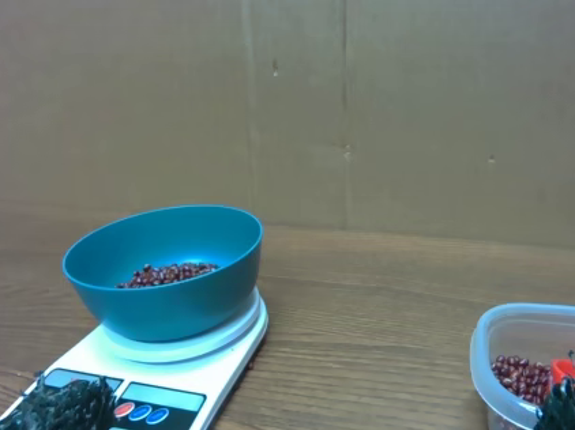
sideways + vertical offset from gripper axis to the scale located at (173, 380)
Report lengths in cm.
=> left by 12.2 cm and down by 16.8 cm
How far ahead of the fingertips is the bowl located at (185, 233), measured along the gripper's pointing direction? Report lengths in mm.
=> 354 mm
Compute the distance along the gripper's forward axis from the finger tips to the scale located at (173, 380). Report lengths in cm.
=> 19.5 cm
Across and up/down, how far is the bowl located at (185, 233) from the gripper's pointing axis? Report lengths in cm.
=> left by 15.3 cm and down by 11.3 cm
